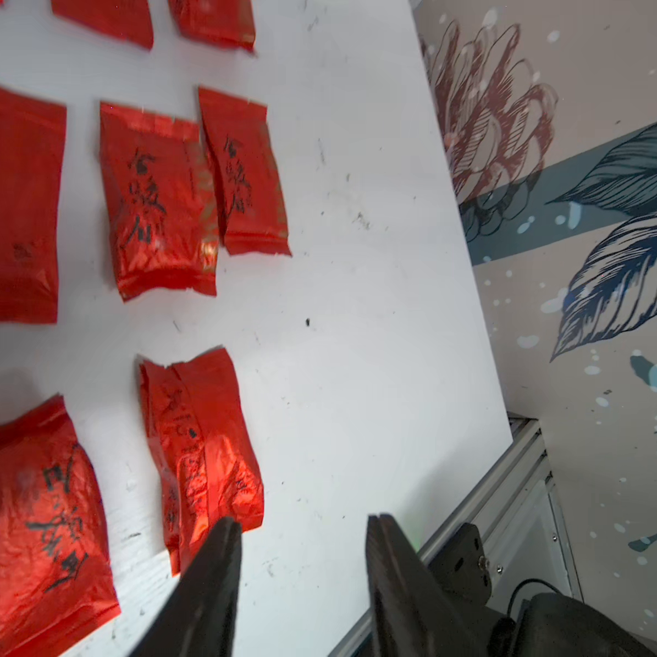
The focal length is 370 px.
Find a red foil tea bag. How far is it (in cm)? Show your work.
Location: (154, 158)
Opposite edges: (152, 113), (166, 287)
Span in the image = sqrt((166 - 152)^2 + (287 - 113)^2) = 175 px
True span: about 9.7 cm
Depth = focal length * true span / span in the image = 370 * 9.7 / 175 = 20.5 cm
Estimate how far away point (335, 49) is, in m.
0.352
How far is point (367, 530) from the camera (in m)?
0.096
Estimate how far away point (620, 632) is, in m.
0.222
